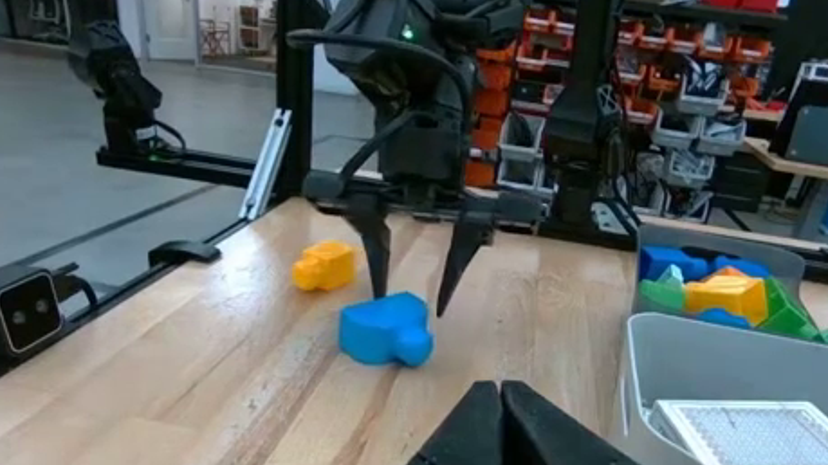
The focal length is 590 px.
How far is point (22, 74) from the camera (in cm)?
482.7
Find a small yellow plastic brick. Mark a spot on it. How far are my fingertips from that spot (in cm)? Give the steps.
Where the fingertips would meet: pixel (496, 403), depth ≈ 10.9 cm
Small yellow plastic brick: pixel (325, 265), depth ≈ 51.6 cm
Forward = object depth − fingertip depth = 51.6 − 10.9 = 40.7 cm
Right of the fingertips ≈ -11.1 cm
Down from the fingertips ≈ -5.1 cm
Straight-line distance = √(forward² + right² + down²) = √(40.7² + (-11.1)² + (-5.1)²) = 42.5 cm
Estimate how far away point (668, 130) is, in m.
2.211
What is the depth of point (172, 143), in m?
0.862
